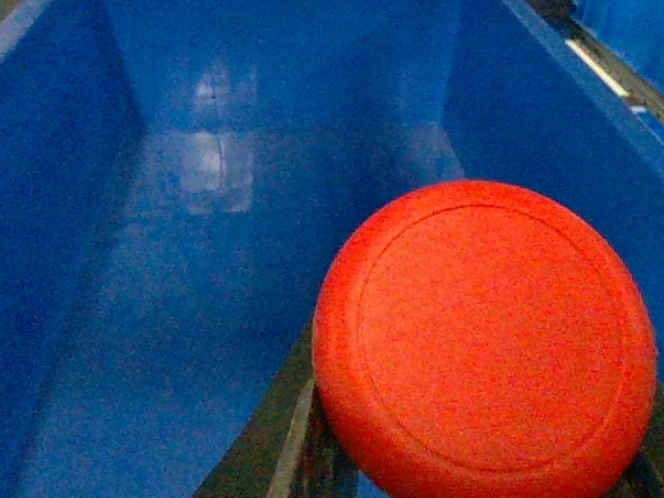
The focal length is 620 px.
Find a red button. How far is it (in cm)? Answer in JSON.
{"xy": [485, 342], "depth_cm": 6.4}
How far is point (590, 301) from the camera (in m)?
0.066
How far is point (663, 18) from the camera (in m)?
0.771
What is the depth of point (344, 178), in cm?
55.3
